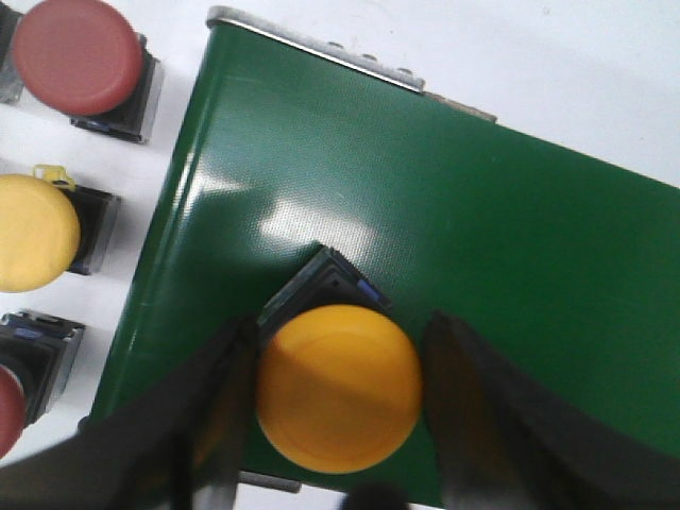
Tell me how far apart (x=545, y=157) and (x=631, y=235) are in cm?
5.0

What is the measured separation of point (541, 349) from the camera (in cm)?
20.9

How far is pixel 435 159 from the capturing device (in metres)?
0.198

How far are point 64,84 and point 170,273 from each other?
0.227 ft

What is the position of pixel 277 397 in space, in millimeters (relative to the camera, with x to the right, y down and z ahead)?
(-15, 38, 120)

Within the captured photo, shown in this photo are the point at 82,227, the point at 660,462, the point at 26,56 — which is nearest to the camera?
the point at 660,462

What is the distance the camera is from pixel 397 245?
19.7cm

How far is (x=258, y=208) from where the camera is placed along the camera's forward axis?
0.186m

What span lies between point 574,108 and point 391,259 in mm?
161

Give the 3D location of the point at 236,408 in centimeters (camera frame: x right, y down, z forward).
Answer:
(-2.1, 3.6, 10.5)

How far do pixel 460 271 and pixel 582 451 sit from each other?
0.442ft

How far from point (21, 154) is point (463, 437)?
0.736 feet

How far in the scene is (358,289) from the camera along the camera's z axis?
160mm

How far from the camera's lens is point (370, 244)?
0.638ft

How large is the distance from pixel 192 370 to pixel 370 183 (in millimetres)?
115

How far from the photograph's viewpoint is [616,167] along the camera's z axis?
0.212m

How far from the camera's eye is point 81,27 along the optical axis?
168 mm

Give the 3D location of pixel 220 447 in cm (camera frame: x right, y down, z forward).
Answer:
(-2.1, 3.9, 9.3)

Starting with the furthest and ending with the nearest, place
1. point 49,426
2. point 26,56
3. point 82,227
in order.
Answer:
point 49,426, point 82,227, point 26,56

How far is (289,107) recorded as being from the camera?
0.187 m

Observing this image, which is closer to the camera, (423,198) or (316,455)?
(316,455)

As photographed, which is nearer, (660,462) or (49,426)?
(660,462)
